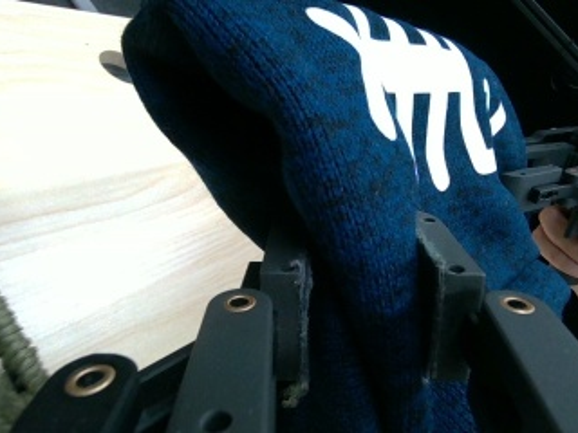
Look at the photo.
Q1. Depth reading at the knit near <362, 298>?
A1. approximately 0.080 m

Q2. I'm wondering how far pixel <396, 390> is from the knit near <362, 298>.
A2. approximately 0.022 m

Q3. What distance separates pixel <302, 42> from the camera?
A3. approximately 0.086 m

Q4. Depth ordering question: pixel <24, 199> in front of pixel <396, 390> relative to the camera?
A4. no

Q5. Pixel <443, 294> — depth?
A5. approximately 0.073 m

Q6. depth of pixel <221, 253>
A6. approximately 0.363 m

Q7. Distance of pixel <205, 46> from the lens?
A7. approximately 0.077 m

